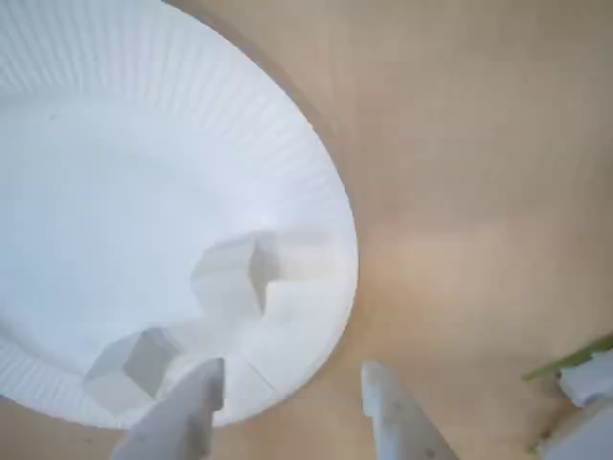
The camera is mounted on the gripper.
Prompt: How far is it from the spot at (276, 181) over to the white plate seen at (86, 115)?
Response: 72 millimetres.

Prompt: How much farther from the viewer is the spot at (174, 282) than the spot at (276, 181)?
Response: 30 millimetres.

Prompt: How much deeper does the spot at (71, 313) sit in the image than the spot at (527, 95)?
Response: 46 millimetres.

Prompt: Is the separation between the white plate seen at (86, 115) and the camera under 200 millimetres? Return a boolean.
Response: True

